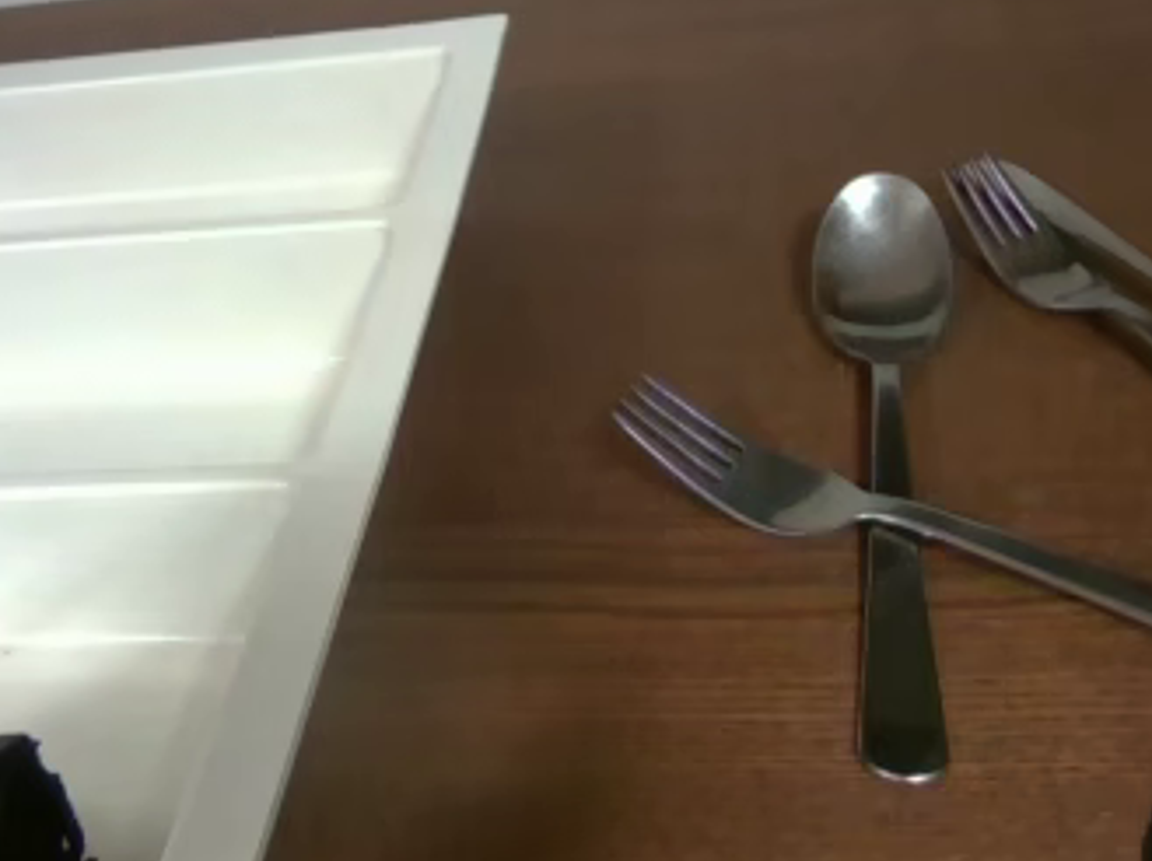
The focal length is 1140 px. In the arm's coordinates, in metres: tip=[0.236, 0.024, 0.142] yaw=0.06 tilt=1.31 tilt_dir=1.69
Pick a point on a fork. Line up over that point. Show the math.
Fork: pixel (996, 544)
Going straight down, the gripper lands: below the picture
Error right in the picture ≈ 0.070 m
Error up in the picture ≈ 0.142 m
Picture right, in the arm's axes = (cos(yaw), sin(yaw)) = (cos(0.06), sin(0.06)) = (0.998, 0.060)
Picture up, in the arm's axes = (-sin(yaw), cos(yaw)) = (-0.060, 0.998)
Move = error right * picture right + error up * picture up = 0.070 * (0.998, 0.060) + 0.142 * (-0.060, 0.998) = (0.061, 0.146) m
Goal = tip + move = (0.236, 0.024) + (0.061, 0.146) = (0.297, 0.170) m
Length of the move = sqrt(0.061^2 + 0.146^2) = 0.158 m
Lined up to begin with (within 0.02 m)? 0.158 >= 0.02, so no
